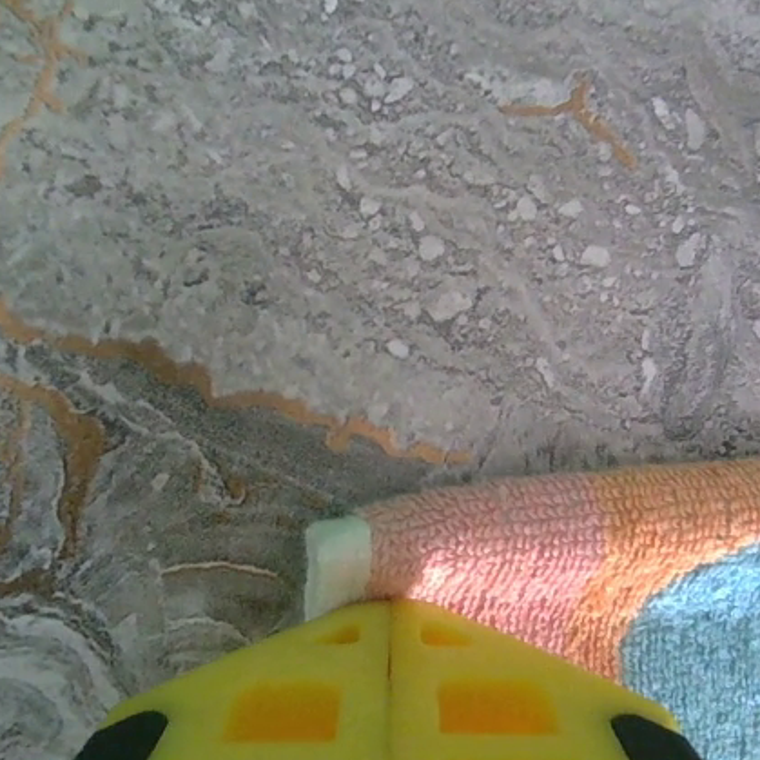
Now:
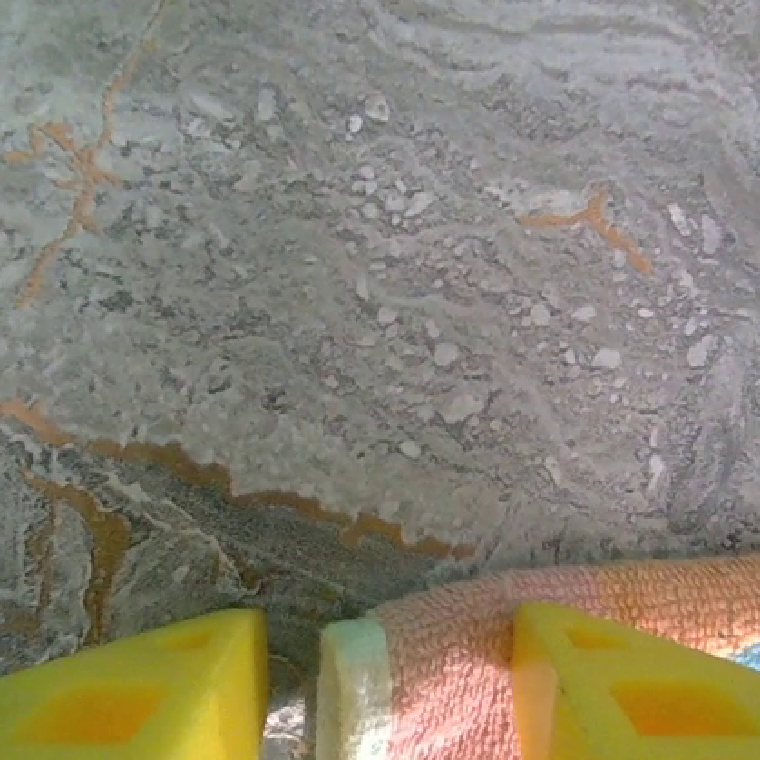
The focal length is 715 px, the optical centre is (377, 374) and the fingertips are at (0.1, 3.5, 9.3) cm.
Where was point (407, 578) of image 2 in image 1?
[399, 486]
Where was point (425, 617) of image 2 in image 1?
[414, 518]
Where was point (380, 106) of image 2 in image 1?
out of view
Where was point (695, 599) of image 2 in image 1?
[694, 500]
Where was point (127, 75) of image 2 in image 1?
out of view
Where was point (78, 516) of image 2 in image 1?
[49, 418]
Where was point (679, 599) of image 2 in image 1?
[677, 500]
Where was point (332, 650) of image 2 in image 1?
[315, 546]
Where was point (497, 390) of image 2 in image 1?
[485, 288]
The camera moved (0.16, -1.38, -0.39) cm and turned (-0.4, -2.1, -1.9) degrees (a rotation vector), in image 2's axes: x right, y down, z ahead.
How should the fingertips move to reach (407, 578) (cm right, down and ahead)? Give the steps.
Match in image 1: (399, 486)
Lens distortion: small
With the camera's turn undone = (399, 486) rotated by (0.4, 2.1, 1.9) degrees = (422, 482)
Disparity in y = 482 − 578 = -96 px
Pixels from centre = 482 − 374 = 108 px
Depth = (focal length × move down − pixels from centre × move ahead) / disparity = (715 × (-1.38) − 108 × (-0.39)) / (-96) = (-986.7 − (-42.12)) / (-96) = -944.58 / (-96) = 9.8 cm
Right of the camera = (x − centre x) × depth / focal length = (407 − 377) × 9.8 / 715 = 0.4 cm
Down from the camera = (y − centre y) × depth / focal length = (578 − 374) × 9.8 / 715 = 2.8 cm
Offset = (right, down, depth) − fingertips = (0.4, 2.8, 9.8) − (0.1, 3.5, 9.3) = (0.3, -0.7, 0.5) cm
Between the fingers? maybe
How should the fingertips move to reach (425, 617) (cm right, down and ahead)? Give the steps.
Match in image 1: (414, 518)
Lens distortion: small
With the camera's turn undone = (414, 518) rotated by (0.4, 2.1, 1.9) degrees = (436, 515)
Disparity in y = 515 − 617 = -102 px
Pixels from centre = 515 − 374 = 141 px
Depth = (focal length × move down − pixels from centre × move ahead) / disparity = (715 × (-1.38) − 141 × (-0.39)) / (-102) = (-986.7 − (-54.99)) / (-102) = -931.71 / (-102) = 9.1 cm
Right of the camera = (x − centre x) × depth / focal length = (425 − 377) × 9.1 / 715 = 0.6 cm
Down from the camera = (y − centre y) × depth / focal length = (617 − 374) × 9.1 / 715 = 3.1 cm
Offset = (right, down, depth) − fingertips = (0.6, 3.1, 9.1) − (0.1, 3.5, 9.3) = (0.5, -0.4, -0.2) cm
Between the fingers? yes
